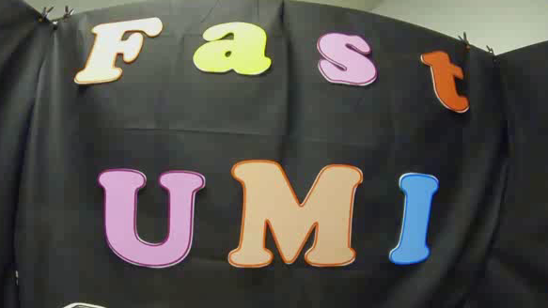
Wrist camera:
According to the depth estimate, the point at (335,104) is 881 mm from the camera.
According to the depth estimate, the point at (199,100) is 861 mm from the camera.
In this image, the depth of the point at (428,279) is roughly 767 mm.
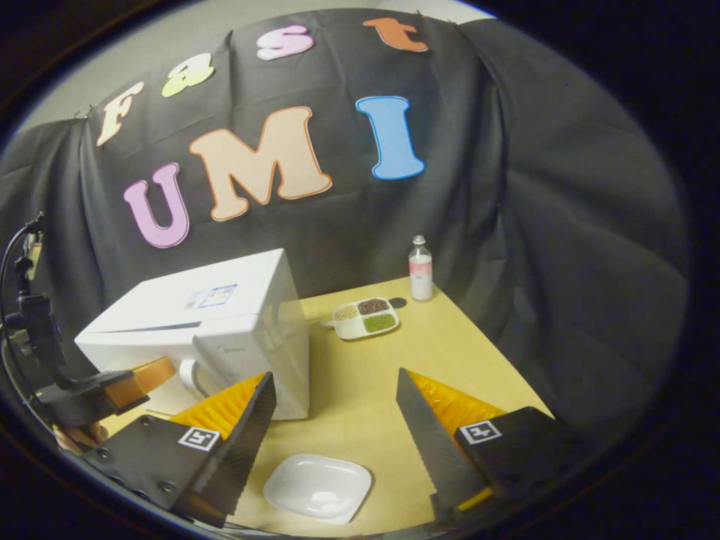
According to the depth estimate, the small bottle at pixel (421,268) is 584 mm from the camera.
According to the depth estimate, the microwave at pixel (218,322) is 238 mm from the camera.
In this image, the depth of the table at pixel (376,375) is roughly 422 mm.
